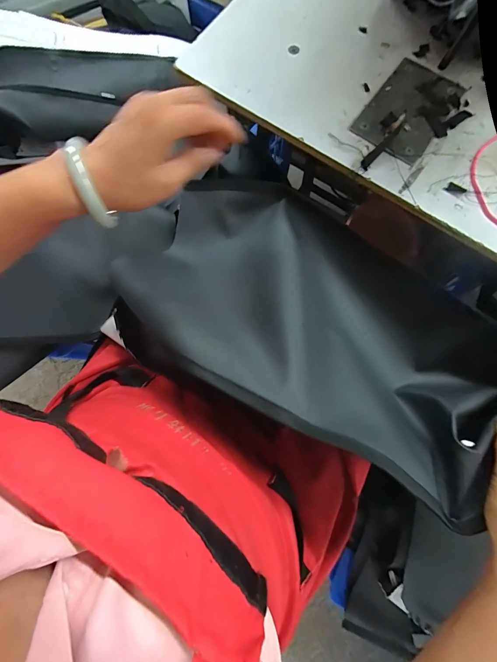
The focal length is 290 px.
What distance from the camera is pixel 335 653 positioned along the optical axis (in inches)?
32.62

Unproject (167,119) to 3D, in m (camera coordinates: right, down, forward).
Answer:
(-0.061, -0.158, 0.214)

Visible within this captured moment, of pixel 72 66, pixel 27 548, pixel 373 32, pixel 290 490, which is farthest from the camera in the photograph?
pixel 72 66

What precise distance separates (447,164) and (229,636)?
1.628 ft

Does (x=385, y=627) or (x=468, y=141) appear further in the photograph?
(x=385, y=627)

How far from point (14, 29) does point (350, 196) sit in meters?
0.968

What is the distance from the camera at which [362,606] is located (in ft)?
1.581

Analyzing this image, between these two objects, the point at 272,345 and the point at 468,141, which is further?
the point at 468,141

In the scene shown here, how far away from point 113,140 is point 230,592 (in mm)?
325

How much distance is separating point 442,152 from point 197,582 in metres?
0.501

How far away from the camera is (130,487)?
184 mm

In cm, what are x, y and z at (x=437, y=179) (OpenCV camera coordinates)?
(23.2, -18.5, 35.1)

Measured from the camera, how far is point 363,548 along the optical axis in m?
0.506

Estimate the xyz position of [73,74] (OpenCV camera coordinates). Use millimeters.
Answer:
(-383, -560, 626)

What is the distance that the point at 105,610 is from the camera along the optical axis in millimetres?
150

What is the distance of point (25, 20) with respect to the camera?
61.3 centimetres

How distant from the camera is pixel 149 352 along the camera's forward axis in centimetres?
36.6

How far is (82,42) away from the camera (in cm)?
66.8

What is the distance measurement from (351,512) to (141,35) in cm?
105.2

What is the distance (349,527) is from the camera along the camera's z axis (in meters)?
0.372

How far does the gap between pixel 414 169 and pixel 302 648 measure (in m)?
1.238

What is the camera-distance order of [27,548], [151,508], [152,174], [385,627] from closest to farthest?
[27,548], [151,508], [152,174], [385,627]

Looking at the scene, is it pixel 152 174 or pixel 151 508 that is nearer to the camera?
pixel 151 508
